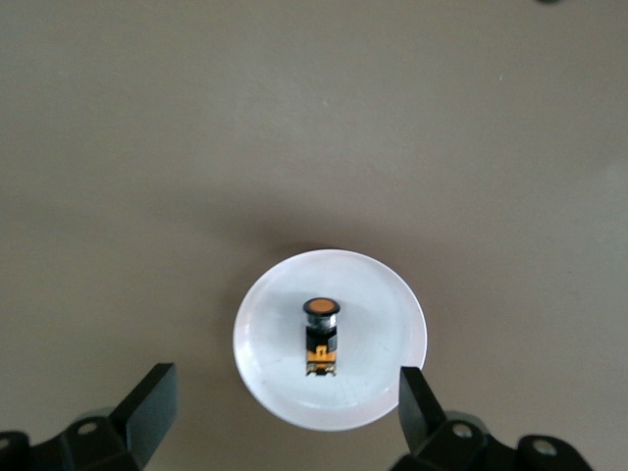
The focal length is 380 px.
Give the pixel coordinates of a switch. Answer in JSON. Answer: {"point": [322, 336]}
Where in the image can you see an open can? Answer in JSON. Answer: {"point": null}
